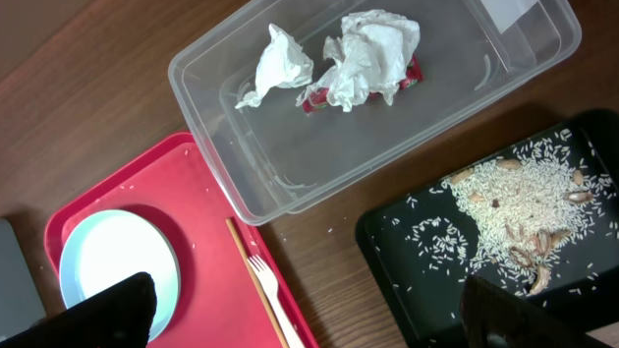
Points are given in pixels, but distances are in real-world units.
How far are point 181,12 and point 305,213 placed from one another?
12.35 inches

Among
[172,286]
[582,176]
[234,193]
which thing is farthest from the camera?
[172,286]

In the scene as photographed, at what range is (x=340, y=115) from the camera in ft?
1.241

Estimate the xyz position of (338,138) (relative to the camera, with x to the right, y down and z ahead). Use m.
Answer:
(0.034, -0.043, 0.379)

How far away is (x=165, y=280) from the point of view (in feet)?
1.380

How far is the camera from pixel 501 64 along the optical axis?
1.126 feet

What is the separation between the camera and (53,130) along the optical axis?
1.522 feet

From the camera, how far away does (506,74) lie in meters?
0.342

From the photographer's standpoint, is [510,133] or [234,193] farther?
[510,133]

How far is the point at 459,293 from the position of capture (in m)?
0.353

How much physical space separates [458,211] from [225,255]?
28.4 cm

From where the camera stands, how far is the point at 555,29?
25.3 cm

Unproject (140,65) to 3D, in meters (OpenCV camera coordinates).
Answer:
(-0.232, -0.150, 0.434)

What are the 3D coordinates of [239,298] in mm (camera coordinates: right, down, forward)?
(-89, 157, 403)

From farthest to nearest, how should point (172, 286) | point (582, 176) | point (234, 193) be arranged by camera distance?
point (172, 286) > point (582, 176) > point (234, 193)

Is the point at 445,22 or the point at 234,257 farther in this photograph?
the point at 234,257

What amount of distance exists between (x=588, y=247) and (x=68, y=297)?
0.642m

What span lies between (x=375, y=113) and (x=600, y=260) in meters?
0.276

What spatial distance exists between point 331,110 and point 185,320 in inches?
13.09

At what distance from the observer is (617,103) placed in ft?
1.067

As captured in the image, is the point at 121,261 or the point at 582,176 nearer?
the point at 582,176

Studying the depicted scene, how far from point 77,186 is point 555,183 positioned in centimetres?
60.7

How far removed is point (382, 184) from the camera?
37.1 cm
